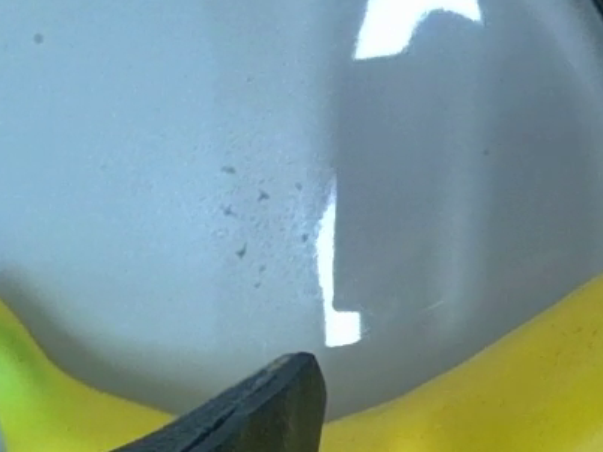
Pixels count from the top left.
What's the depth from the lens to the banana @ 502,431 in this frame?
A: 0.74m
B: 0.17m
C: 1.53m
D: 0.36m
B
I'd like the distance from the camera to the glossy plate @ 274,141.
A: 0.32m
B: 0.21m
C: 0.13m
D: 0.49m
B
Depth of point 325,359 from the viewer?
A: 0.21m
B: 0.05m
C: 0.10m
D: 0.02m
A
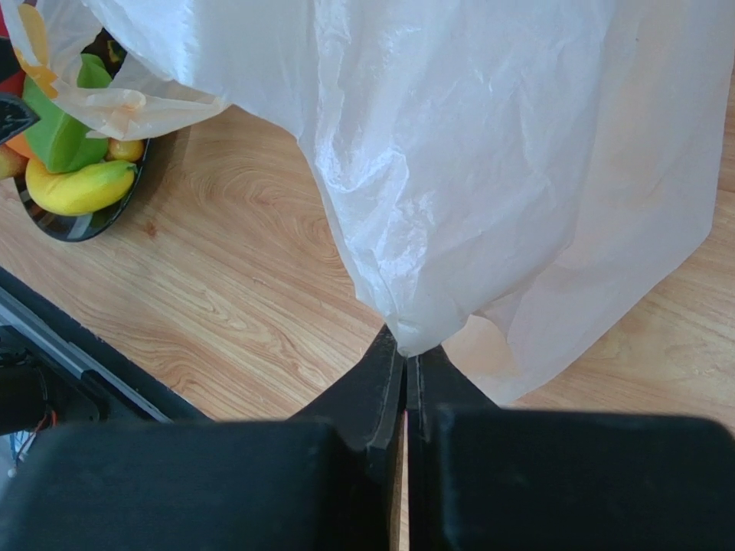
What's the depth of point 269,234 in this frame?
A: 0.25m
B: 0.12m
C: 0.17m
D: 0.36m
D
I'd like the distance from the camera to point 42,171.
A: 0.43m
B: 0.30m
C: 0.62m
A
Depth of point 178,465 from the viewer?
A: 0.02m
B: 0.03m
B
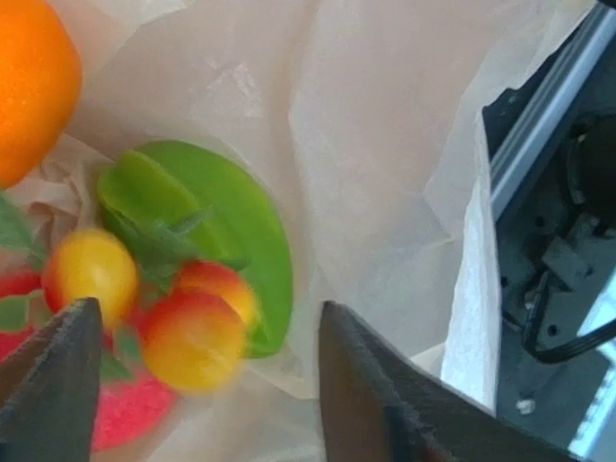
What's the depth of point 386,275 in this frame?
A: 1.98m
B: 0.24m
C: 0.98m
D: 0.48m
B
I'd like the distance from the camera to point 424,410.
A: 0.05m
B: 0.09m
B
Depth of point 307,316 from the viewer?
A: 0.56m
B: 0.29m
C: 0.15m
B
